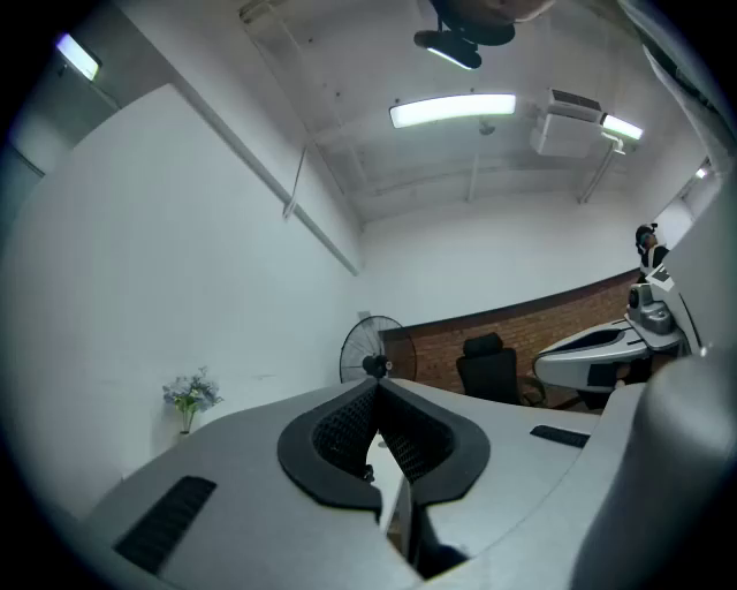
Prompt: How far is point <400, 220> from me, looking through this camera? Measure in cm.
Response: about 243.3 centimeters

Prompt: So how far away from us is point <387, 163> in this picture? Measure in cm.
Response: about 182.1 centimeters

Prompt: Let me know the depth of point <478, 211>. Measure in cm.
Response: about 211.3 centimeters

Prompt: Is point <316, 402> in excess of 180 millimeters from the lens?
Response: no

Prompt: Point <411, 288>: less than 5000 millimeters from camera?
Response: yes

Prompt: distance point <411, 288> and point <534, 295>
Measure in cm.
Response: about 146.2 centimeters

